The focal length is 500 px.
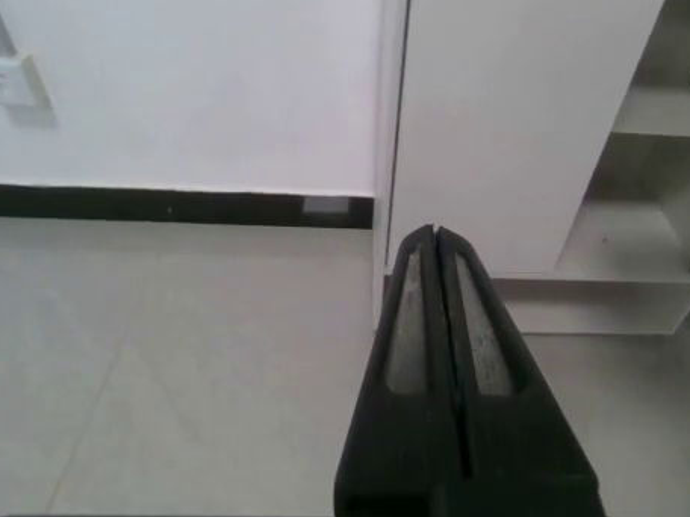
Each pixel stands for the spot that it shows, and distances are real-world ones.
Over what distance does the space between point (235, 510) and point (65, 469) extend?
0.807 ft

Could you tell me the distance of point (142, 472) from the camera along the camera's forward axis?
67.6 centimetres

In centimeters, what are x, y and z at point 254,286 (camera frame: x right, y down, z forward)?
(-16.1, 5.0, 91.1)

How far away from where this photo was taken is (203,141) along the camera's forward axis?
929mm

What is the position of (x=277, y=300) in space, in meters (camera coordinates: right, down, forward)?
(-0.118, 0.074, 0.891)

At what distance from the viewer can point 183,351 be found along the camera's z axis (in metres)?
0.817

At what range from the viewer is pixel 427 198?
65.3cm

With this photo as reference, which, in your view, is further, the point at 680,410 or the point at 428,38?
the point at 680,410

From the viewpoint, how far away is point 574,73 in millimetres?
536

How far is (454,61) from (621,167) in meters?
0.564

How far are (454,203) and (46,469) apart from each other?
64.9 centimetres

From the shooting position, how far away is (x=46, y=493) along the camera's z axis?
2.173 feet

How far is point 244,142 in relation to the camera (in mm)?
927

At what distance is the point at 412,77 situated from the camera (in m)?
0.548

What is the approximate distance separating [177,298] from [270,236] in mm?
211

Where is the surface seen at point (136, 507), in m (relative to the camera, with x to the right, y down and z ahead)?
(-0.255, 0.306, 0.625)

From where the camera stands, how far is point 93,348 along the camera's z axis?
824mm

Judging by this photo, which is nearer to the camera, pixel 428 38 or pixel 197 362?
pixel 428 38

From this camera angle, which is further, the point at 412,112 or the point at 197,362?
the point at 197,362

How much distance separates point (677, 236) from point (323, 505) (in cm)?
72.2

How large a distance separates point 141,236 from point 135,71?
1.009ft
